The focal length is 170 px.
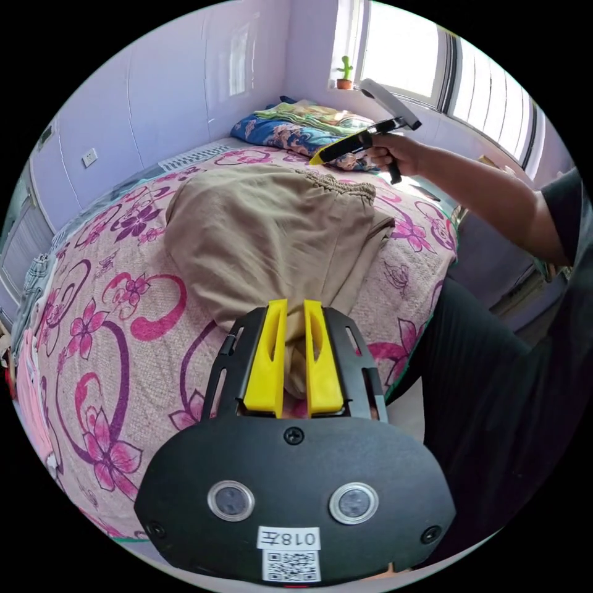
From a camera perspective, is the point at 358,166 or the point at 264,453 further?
the point at 358,166

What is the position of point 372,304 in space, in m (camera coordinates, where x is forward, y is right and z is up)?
(0.228, 0.102, -0.004)

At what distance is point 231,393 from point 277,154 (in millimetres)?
922

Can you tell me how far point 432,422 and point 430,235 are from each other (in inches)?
17.05

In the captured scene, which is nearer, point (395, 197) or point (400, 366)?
point (400, 366)

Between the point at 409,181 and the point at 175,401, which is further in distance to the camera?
the point at 409,181

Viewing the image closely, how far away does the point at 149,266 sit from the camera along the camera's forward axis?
0.759ft

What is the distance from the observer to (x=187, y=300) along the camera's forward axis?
0.655 feet

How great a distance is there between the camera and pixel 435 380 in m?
0.23

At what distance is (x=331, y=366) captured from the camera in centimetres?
7.7

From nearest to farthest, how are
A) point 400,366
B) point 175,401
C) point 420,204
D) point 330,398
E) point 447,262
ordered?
point 330,398, point 175,401, point 400,366, point 447,262, point 420,204

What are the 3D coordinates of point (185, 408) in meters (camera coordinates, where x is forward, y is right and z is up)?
(0.138, -0.120, -0.112)

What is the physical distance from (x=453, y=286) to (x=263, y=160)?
80.2 cm

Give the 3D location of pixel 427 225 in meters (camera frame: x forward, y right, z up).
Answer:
(0.389, 0.370, 0.221)

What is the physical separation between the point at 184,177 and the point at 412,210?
0.82m

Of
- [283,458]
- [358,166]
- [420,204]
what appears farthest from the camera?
[358,166]

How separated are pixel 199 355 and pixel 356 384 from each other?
16.9 cm

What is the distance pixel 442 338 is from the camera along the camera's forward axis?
25.7 centimetres

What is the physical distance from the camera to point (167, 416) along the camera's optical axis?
130 millimetres

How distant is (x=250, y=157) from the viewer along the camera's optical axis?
1.984 ft

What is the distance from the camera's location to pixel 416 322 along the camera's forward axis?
0.814 ft

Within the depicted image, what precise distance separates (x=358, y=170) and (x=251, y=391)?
0.83m

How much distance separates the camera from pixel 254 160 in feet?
1.90
